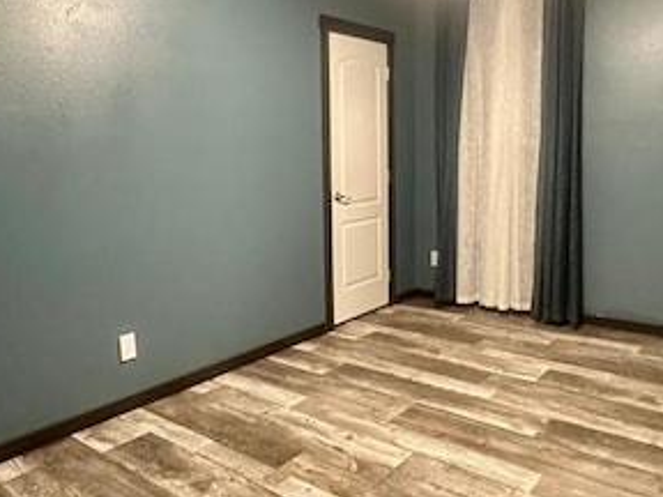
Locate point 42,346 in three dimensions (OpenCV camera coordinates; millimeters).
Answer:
(-1227, 403, 2442)

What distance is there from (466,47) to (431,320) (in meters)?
2.05

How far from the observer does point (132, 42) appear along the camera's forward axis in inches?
101

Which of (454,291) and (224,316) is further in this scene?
(454,291)

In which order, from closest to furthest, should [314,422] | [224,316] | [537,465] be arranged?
[537,465]
[314,422]
[224,316]

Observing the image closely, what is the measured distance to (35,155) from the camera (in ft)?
7.64

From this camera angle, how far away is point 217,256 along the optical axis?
3116 millimetres

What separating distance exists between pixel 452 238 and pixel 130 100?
8.69ft

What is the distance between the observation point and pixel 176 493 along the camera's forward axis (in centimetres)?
213

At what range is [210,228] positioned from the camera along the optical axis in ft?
10.0

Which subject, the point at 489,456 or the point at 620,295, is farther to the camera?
the point at 620,295

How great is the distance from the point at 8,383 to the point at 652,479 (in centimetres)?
253

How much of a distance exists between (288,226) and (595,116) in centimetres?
216

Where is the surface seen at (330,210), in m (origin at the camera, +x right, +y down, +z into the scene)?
(-0.01, -0.28, 3.83)

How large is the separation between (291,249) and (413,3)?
230 cm

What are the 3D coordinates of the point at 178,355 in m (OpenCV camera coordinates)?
(-0.80, 0.54, 2.99)

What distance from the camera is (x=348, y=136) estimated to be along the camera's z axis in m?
3.91

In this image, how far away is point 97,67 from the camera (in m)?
2.48

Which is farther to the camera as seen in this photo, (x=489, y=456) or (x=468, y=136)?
(x=468, y=136)

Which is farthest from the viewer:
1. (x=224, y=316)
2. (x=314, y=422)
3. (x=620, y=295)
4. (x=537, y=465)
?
(x=620, y=295)

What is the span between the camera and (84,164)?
2.49 m

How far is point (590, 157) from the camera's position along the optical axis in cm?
375

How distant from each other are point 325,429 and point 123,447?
2.83 ft
